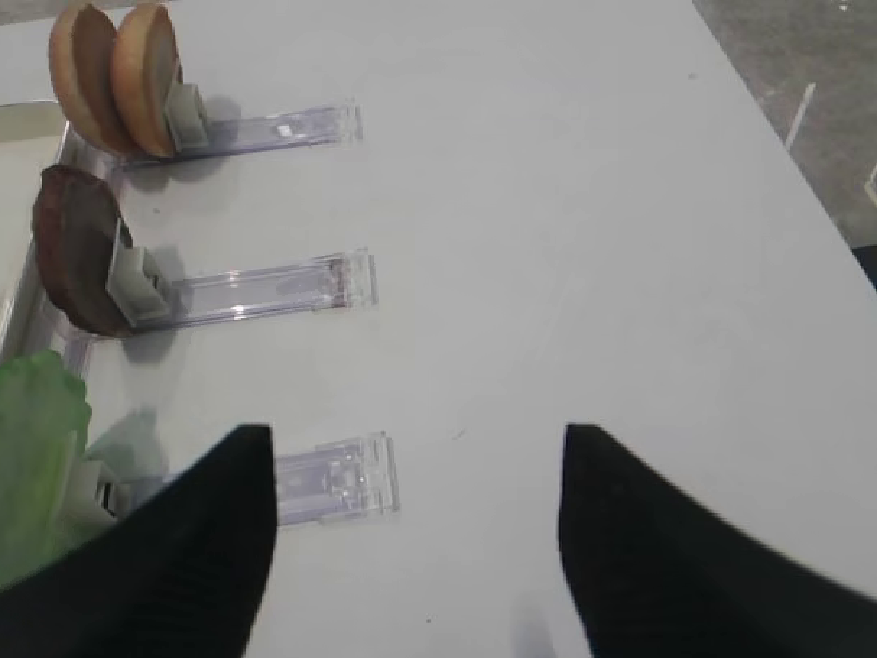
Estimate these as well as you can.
**Question:** Once the picture is rotated 180 degrees, which would have the larger top-origin y pixel value, the lettuce leaf at <18, 450> or the meat patty at <75, 246>?
**Answer:** The meat patty.

**Question:** Does dragging the lettuce leaf at <18, 450> rightward take it away from the middle of the image?
**Answer:** No.

**Question:** After exchanging the two side halves of this picture, would the left half contain the meat patty at <75, 246>?
**Answer:** No.

